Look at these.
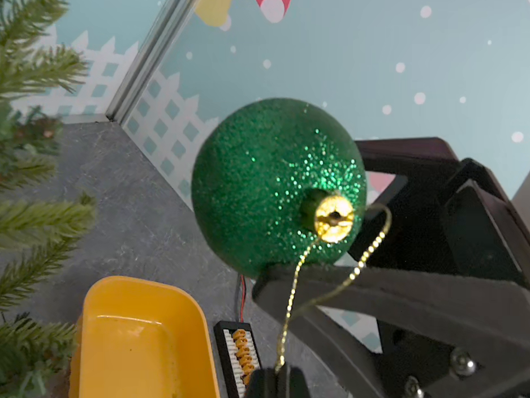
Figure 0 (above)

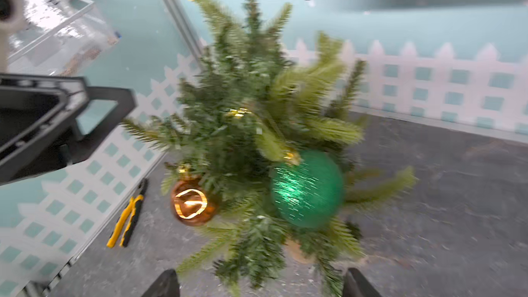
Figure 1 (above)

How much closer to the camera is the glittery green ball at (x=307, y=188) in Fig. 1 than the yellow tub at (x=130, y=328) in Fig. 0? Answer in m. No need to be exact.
0.34
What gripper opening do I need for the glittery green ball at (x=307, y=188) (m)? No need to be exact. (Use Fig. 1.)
0.06
